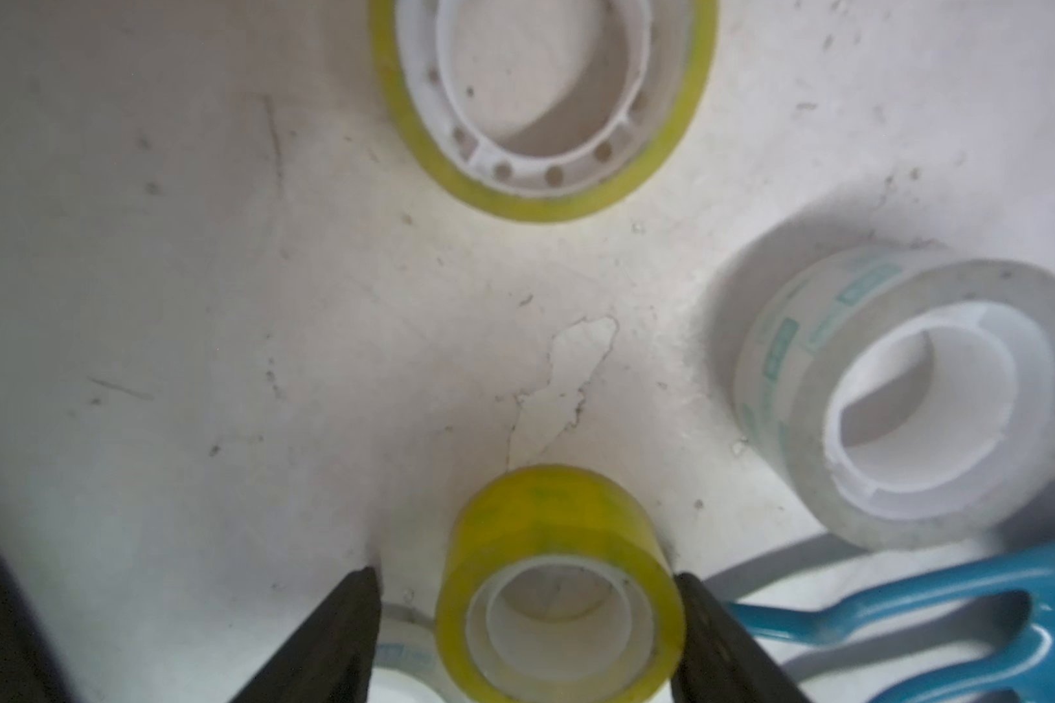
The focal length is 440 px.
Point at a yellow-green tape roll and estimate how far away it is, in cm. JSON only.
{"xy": [559, 605], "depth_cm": 9.9}
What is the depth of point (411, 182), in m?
0.07
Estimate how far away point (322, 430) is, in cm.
8.8
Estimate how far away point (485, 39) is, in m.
0.07
